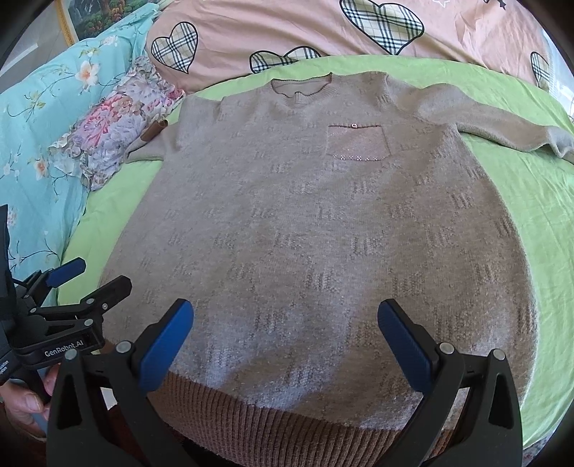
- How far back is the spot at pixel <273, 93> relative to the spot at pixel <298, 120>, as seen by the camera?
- Approximately 0.072 m.
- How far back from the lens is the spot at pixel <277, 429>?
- Approximately 0.108 m.
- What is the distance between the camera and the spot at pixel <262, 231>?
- Approximately 0.209 m.
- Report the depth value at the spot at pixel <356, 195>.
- Approximately 0.213 m.
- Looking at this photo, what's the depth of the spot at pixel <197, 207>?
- Approximately 0.258 m.
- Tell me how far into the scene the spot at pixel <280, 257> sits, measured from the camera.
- Approximately 0.186 m.
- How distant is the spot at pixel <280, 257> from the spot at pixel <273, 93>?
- Approximately 0.380 m.
